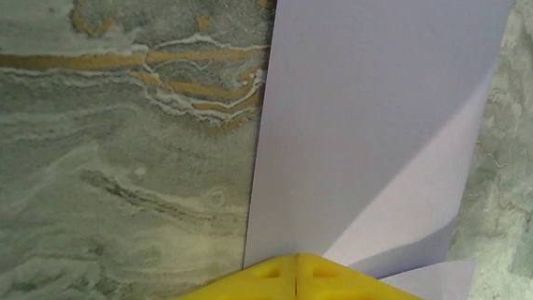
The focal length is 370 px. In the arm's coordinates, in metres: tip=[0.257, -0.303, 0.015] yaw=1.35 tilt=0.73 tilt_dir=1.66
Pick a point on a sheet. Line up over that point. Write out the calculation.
Sheet: pixel (377, 79)
Where the gripper would land: (289, 272)
Gap right in the picture ≈ 0.030 m
Gap up in the picture ≈ 0.047 m
Picture right, in the arm's axes = (cos(yaw), sin(yaw)) = (cos(1.35), sin(1.35)) = (0.219, 0.976)
Picture up, in the arm's axes = (-sin(yaw), cos(yaw)) = (-0.976, 0.219)
Move = gap right · picture right + gap up · picture up = 0.030 · (0.219, 0.976) + 0.047 · (-0.976, 0.219) = (-0.039, 0.040) m
New position = tip + move = (0.257, -0.303) + (-0.039, 0.040) = (0.218, -0.263) m
Distance to move = √((-0.039)² + 0.040²) = 0.056 m
Lined up before moving (within 0.02 m)? 0.056 ≥ 0.02, so no
